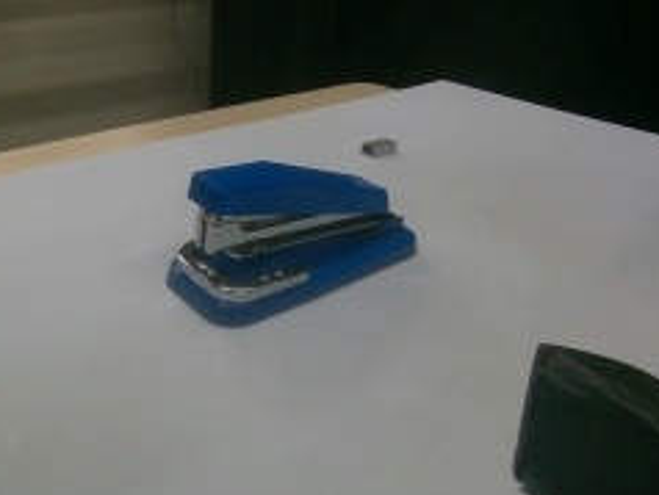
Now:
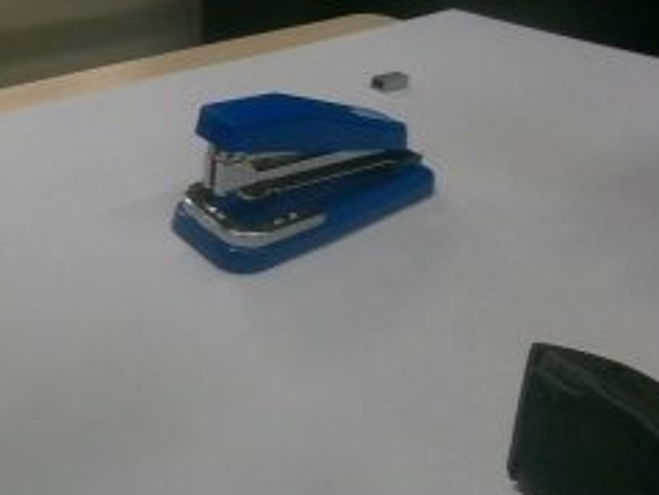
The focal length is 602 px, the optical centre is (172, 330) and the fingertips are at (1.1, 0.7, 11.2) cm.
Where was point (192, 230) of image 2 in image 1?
[184, 286]
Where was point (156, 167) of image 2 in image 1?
[155, 226]
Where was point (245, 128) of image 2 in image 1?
[233, 193]
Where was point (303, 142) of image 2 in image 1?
[288, 206]
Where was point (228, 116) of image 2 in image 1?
[217, 182]
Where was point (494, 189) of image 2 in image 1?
[474, 250]
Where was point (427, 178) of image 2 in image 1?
[409, 239]
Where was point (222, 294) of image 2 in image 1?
[212, 345]
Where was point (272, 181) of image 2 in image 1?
[259, 241]
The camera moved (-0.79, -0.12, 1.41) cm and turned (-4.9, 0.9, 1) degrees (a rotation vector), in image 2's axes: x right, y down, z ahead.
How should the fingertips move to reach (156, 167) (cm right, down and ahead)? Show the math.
In image 1: (155, 226)
Lens distortion: small
With the camera's turn undone = (155, 226) rotated by (4.9, -0.9, -1) degrees = (143, 172)
Parallax in x = 143 − 156 = -13 px
Pixels from centre = 143 − 172 = -29 px
Depth = (focal length × move right − pixels from centre × move ahead) / parallax = (602 × (-0.79) − (-29) × 1.41) / (-13) = (-475.58 − (-40.89)) / (-13) = -434.69 / (-13) = 33.4 cm
Right of the camera = (x − centre x) × depth / focal length = (156 − 172) × 33.4 / 602 = -0.9 cm
Down from the camera = (y − centre y) × depth / focal length = (167 − 330) × 33.4 / 602 = -9.0 cm
Offset = (right, down, depth) − fingertips = (-0.9, -9.0, 33.4) − (1.1, 0.7, 11.2) = (-2.0, -9.7, 22.2) cm
Would the fingertips close on that exact spot? no
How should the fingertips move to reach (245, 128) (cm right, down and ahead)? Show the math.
In image 1: (233, 193)
Lens distortion: small
With the camera's turn undone = (233, 193) rotated by (4.9, -0.9, -1) degrees = (222, 137)
Parallax in x = 222 − 245 = -23 px
Pixels from centre = 222 − 172 = 50 px
Depth = (focal length × move right − pixels from centre × move ahead) / parallax = (602 × (-0.79) − 50 × 1.41) / (-23) = (-475.58 − 70.5) / (-23) = -546.08 / (-23) = 23.7 cm
Right of the camera = (x − centre x) × depth / focal length = (245 − 172) × 23.7 / 602 = 2.9 cm
Down from the camera = (y − centre y) × depth / focal length = (128 − 330) × 23.7 / 602 = -8.0 cm
Offset = (right, down, depth) − fingertips = (2.9, -8.0, 23.7) − (1.1, 0.7, 11.2) = (1.8, -8.7, 12.5) cm
Would the fingertips close on that exact spot? no
